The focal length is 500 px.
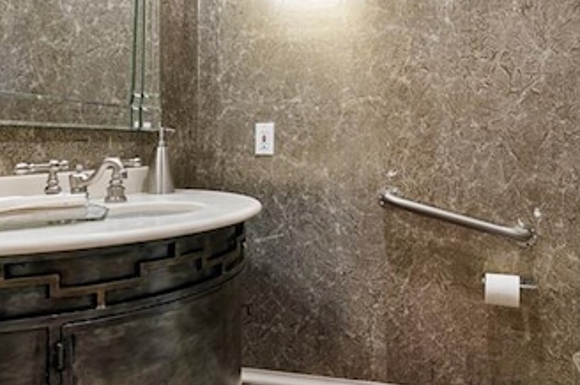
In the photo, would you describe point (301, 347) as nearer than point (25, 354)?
No

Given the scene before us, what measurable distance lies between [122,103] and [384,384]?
1329mm

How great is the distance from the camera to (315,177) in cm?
188

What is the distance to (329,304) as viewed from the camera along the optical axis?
1.90m

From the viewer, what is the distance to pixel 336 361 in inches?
75.2

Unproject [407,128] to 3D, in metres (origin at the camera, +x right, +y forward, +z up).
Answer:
(0.42, 1.74, 0.23)

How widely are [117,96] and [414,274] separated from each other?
1.17 m

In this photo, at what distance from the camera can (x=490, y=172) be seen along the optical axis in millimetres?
1654

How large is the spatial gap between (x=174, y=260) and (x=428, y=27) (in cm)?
117

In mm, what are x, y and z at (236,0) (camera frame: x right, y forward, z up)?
(-200, 1917, 744)

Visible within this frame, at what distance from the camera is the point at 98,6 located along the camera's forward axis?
1.59 m

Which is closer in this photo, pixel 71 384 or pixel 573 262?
pixel 71 384

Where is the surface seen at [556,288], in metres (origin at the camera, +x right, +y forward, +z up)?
(0.90, 1.62, -0.32)

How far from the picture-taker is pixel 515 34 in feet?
5.18

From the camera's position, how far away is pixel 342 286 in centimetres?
188

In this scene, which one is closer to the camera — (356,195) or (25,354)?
(25,354)

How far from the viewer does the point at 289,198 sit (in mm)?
1921

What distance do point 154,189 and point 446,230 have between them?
39.7 inches

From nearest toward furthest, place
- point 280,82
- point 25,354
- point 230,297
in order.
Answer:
point 25,354
point 230,297
point 280,82

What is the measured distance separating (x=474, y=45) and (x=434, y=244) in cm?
72

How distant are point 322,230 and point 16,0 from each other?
45.9 inches

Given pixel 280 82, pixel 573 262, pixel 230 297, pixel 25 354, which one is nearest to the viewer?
pixel 25 354

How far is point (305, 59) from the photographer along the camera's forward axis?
6.02ft
